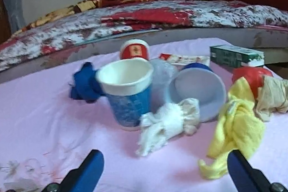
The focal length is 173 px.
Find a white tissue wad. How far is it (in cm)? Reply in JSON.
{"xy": [166, 130], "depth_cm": 20.7}
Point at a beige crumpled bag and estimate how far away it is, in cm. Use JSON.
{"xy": [279, 93], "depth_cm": 22.9}
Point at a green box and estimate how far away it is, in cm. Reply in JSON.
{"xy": [237, 55], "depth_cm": 32.0}
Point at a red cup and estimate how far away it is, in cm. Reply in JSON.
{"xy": [134, 50], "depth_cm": 34.5}
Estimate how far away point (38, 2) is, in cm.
129.0
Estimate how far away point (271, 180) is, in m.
0.164
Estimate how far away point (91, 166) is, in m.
0.094
